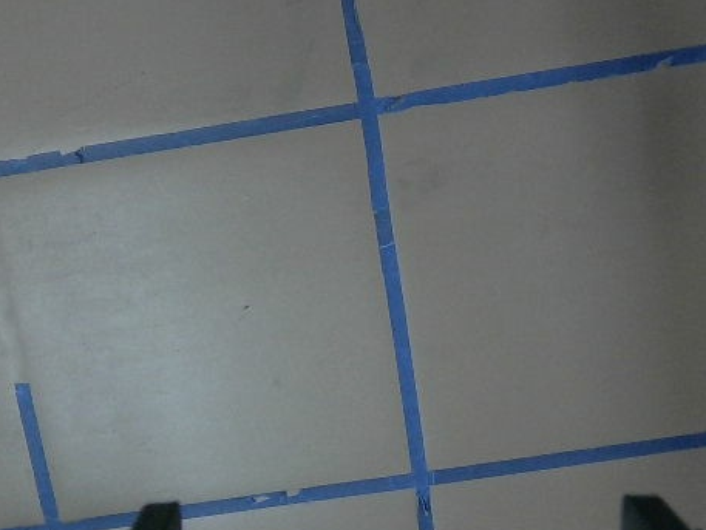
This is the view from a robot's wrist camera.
### Looking at this photo, what's the depth of the spot at column 115, row 281, in centimeters? Round it. Answer in a sentence.
Relative to the camera, the spot at column 115, row 281 sits at a depth of 45 cm.

### Please report the distance between the lens and the spot at column 260, row 348. In centimeters, please. Round it. Answer in a sentence.
The range from the camera to the spot at column 260, row 348 is 46 cm.

### For this image, determine the depth of the spot at column 238, row 339. In centimeters, please. Round it. Answer in a sentence.
The spot at column 238, row 339 sits 46 cm from the camera.

### Check: the spot at column 162, row 99 nearer than 100 cm to camera?
Yes

### Does the spot at column 44, row 88 lie beyond 70 cm of the camera?
No

### How far away does the spot at column 118, row 475 sit from the point where this was shot, in centimeters? Round it. Answer in a sentence.
The picture puts the spot at column 118, row 475 at a depth of 47 cm.

### What's the depth of the spot at column 124, row 76 in this frame, in centimeters? Round it. Answer in a sentence.
The camera sees the spot at column 124, row 76 at a depth of 43 cm.

